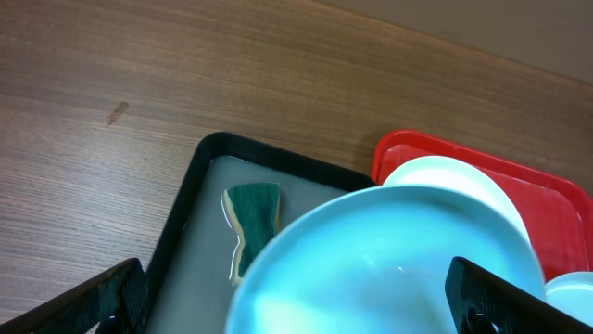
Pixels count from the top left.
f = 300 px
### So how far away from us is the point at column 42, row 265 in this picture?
26.1cm.

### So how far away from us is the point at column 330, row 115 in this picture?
37.5cm.

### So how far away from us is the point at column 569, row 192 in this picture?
38.4cm.

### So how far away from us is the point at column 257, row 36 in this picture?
40.2cm.

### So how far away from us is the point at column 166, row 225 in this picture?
25.3cm.

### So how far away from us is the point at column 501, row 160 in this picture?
37.4cm.

